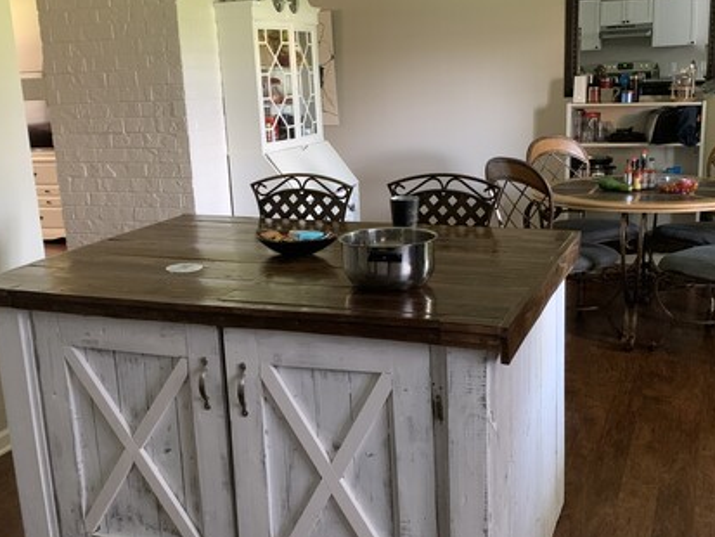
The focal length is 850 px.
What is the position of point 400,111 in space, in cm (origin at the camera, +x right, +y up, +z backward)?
(34, 121, -662)

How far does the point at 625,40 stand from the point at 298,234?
13.7 ft

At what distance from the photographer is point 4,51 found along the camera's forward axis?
3.16 metres

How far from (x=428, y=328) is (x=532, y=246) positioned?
0.82 m

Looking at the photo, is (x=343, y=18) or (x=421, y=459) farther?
(x=343, y=18)

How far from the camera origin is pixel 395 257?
193 centimetres

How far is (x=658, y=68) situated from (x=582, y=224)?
5.44 ft

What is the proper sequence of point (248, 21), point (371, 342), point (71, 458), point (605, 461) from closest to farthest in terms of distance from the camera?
point (371, 342)
point (71, 458)
point (605, 461)
point (248, 21)

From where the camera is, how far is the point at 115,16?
4.48 metres

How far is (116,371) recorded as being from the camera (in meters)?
2.10

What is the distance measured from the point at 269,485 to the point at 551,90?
15.7ft

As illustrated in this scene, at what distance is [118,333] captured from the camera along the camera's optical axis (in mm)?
2059

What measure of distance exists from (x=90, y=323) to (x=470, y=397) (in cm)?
95

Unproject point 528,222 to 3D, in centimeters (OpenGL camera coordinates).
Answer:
(89, 24, -444)

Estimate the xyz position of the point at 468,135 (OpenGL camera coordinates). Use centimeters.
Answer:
(84, 100, -647)

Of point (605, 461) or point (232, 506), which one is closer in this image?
point (232, 506)

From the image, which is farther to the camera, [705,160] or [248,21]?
[705,160]

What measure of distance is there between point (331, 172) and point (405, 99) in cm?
165

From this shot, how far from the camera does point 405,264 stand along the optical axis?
194 centimetres

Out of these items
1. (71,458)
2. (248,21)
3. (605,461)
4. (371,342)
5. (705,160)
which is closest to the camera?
(371,342)

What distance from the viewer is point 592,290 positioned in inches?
203

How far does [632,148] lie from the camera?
5.86 meters

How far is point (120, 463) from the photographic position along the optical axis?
7.02 feet
